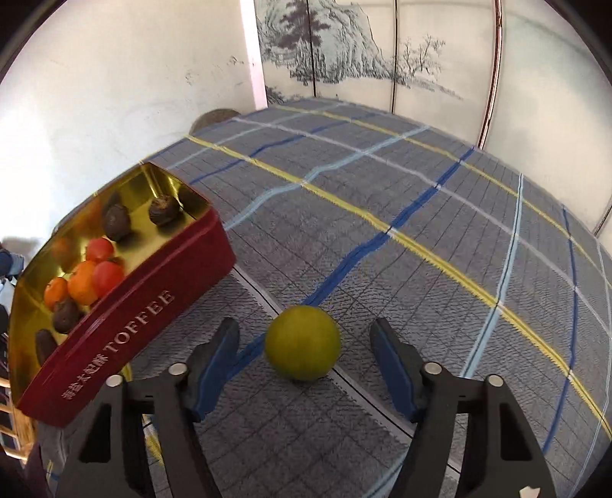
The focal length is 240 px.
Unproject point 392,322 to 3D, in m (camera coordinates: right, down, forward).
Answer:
(0.051, 0.036, 0.128)

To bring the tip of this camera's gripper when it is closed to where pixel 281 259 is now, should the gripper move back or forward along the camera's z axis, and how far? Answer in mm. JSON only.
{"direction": "forward", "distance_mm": 34}

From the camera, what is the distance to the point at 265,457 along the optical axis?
8.4cm

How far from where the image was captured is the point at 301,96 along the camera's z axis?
45.72 inches

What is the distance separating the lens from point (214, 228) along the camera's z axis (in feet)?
0.434

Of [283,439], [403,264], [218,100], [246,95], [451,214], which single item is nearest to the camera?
[283,439]

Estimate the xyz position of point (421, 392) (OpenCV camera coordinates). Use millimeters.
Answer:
(40, 46, 65)

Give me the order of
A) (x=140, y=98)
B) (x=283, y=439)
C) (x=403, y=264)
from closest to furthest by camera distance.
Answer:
(x=283, y=439) → (x=403, y=264) → (x=140, y=98)

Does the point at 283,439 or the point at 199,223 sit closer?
the point at 283,439

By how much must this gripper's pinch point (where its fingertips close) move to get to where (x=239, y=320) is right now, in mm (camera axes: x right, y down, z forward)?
(-40, 0, 6)

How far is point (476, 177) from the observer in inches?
9.28

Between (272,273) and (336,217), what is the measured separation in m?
0.073

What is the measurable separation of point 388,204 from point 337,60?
3.710 ft

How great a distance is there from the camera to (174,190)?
7.71 inches

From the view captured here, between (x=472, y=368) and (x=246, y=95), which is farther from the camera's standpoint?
(x=246, y=95)

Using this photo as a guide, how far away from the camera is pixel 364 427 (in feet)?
0.302

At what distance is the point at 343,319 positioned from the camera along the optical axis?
132mm

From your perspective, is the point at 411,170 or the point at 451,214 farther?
the point at 411,170

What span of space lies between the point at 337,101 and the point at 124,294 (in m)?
0.583

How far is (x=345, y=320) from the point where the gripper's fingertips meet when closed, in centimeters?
2.2

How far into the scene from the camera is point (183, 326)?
13.4 cm

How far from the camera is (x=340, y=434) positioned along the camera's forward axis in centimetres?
9.1

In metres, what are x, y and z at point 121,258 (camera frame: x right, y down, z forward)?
(-0.183, -0.002, 0.182)

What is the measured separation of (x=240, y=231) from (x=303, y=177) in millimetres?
94

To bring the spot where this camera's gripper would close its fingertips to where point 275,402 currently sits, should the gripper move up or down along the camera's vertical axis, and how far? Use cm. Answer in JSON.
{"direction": "down", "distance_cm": 3.6}

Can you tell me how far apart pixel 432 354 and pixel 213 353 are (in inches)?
4.45

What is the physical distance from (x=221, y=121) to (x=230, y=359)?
1.619 metres
